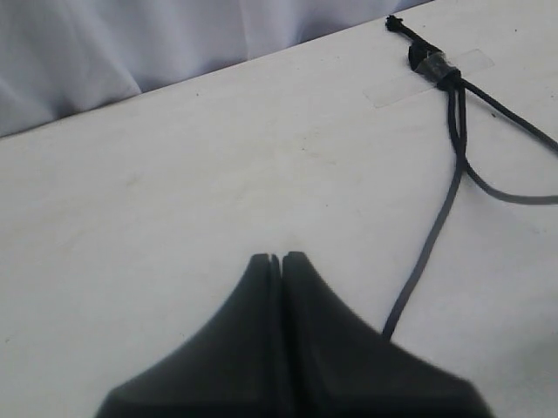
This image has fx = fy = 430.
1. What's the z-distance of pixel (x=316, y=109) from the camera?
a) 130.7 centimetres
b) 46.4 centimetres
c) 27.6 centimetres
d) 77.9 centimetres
b
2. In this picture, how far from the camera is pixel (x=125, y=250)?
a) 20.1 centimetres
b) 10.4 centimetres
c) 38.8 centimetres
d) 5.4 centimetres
c
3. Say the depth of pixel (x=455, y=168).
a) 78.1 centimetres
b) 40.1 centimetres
b
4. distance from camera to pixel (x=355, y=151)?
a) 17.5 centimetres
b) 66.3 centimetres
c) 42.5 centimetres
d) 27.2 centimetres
c
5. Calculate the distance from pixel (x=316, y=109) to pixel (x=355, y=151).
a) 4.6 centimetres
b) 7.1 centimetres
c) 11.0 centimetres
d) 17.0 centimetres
b
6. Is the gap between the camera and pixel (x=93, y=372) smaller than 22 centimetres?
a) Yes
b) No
b
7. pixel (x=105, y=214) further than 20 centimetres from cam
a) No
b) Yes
b
